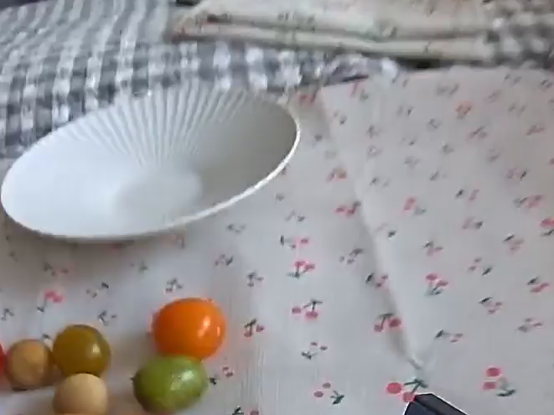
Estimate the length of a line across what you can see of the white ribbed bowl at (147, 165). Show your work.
Real size ~ 21.3 cm
Opposite edges: (2, 205), (296, 124)
Size in pixels = sqrt((296 - 2)**2 + (205 - 124)**2) = 305 px
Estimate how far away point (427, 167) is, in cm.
41.0
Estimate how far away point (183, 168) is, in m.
0.478
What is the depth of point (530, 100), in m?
0.423
